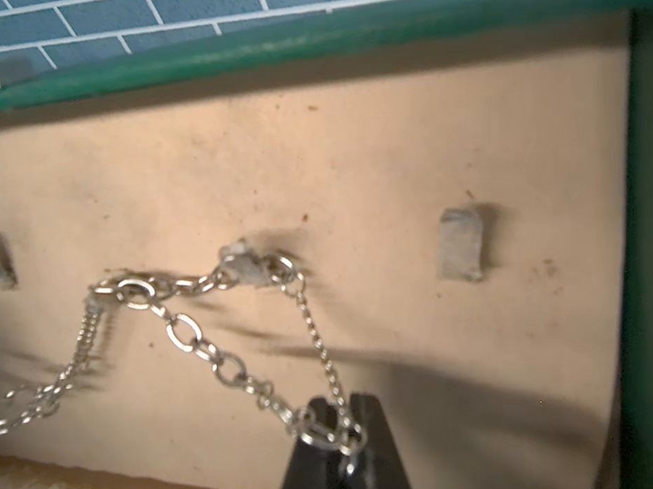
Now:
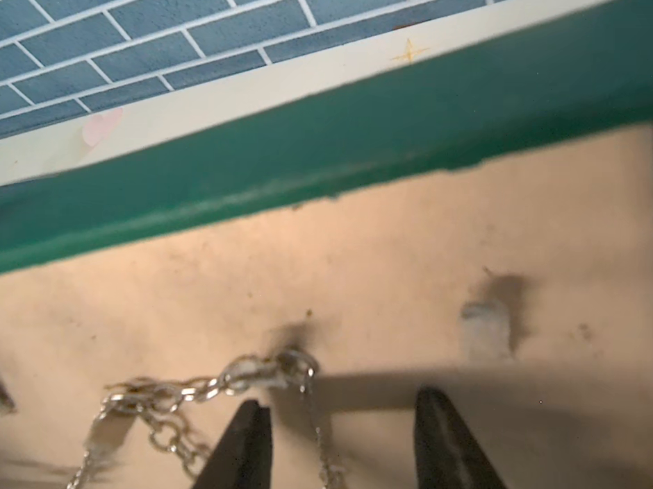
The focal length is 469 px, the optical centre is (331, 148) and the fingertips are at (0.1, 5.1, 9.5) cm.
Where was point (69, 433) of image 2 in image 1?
[64, 320]
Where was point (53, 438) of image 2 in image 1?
[50, 325]
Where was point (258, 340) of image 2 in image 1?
[255, 236]
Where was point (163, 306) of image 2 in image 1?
[175, 193]
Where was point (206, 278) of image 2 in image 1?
[219, 169]
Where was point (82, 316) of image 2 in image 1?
[100, 193]
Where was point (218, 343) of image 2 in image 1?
[217, 236]
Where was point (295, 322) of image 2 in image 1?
[291, 226]
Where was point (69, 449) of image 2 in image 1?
[64, 340]
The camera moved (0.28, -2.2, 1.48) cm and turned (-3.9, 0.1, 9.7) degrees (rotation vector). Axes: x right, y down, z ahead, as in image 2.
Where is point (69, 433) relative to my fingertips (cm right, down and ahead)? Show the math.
In image 1: (64, 320)
Lens distortion: small
With the camera's turn undone = (64, 320) rotated by (3.9, -0.1, -9.7) degrees = (99, 326)
Parallax in y = 326 − 433 = -107 px
Pixels from centre = 326 − 148 = 178 px
Depth = (focal length × move down − pixels from centre × move ahead) / parallax = (469 × (-2.2) − 178 × 1.48) / (-107) = (-1031.8 − 263.44) / (-107) = -1295.24 / (-107) = 12.1 cm
Right of the camera ≈ -6.8 cm
Down from the camera ≈ 6.9 cm
From the fingertips = (right, down, depth) − fingertips = (-6.8, 6.9, 12.1) − (0.1, 5.1, 9.5) = (-6.9, 1.8, 2.6) cm
Would closing now pinch that exact spot? no
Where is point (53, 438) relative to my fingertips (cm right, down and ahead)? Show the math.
In image 1: (50, 325)
Lens distortion: small
With the camera's turn undone = (50, 325) rotated by (3.9, -0.1, -9.7) degrees = (87, 333)
Parallax in y = 333 − 438 = -105 px
Pixels from centre = 333 − 148 = 185 px
Depth = (focal length × move down − pixels from centre × move ahead) / parallax = (469 × (-2.2) − 185 × 1.48) / (-105) = (-1031.8 − 273.8) / (-105) = -1305.6 / (-105) = 12.4 cm
Right of the camera ≈ -7.4 cm
Down from the camera ≈ 7.2 cm
From the fingertips = (right, down, depth) − fingertips = (-7.4, 7.2, 12.4) − (0.1, 5.1, 9.5) = (-7.5, 2.1, 2.9) cm
Would closing now pinch that exact spot? no
